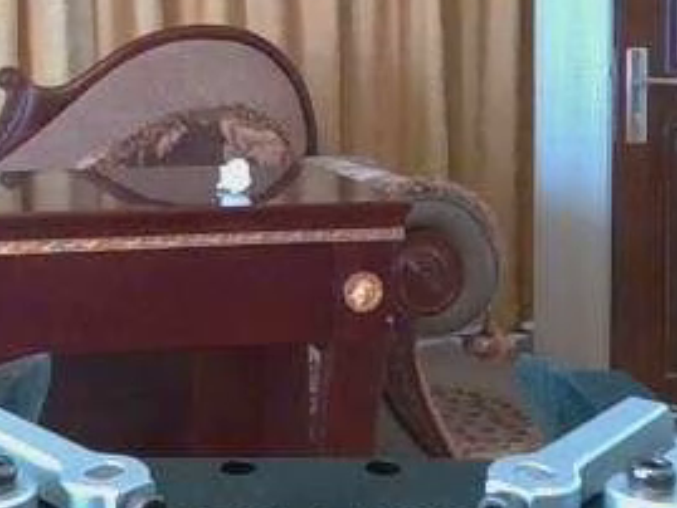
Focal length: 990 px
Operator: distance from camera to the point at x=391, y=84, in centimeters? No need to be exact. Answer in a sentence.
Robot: Along the camera's viewing axis, the point at x=391, y=84 is 333 centimeters out.
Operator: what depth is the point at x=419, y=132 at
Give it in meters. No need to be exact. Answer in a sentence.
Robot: From where the picture was taken, the point at x=419, y=132 is about 3.33 meters away.
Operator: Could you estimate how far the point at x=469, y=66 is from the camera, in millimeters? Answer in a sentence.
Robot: Seen from the camera, the point at x=469, y=66 lies at a depth of 3387 millimeters.
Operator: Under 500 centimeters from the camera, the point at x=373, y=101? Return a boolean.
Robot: true
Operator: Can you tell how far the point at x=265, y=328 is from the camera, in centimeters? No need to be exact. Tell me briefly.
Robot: The point at x=265, y=328 is at a depth of 107 centimeters.
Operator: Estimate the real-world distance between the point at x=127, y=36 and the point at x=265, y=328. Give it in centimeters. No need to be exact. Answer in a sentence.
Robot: The actual distance between the point at x=127, y=36 and the point at x=265, y=328 is close to 220 centimeters.
